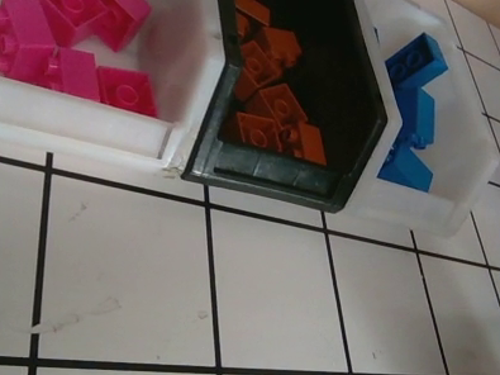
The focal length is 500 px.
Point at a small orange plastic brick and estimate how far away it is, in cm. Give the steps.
Position in the image: (281, 46)
Opposite edges: (264, 28), (297, 60)
Span in the image = sqrt((297 - 264)^2 + (60 - 28)^2) = 46 px
Actual span ≈ 3.4 cm
Depth = focal length * actual span / span in the image = 500 * 3.4 / 46 = 37.0 cm
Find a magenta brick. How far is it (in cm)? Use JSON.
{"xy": [129, 9], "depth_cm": 29.8}
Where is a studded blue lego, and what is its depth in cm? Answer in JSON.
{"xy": [419, 62], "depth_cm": 38.9}
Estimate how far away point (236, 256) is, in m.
0.308
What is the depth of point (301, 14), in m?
0.378
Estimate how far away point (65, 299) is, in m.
0.244
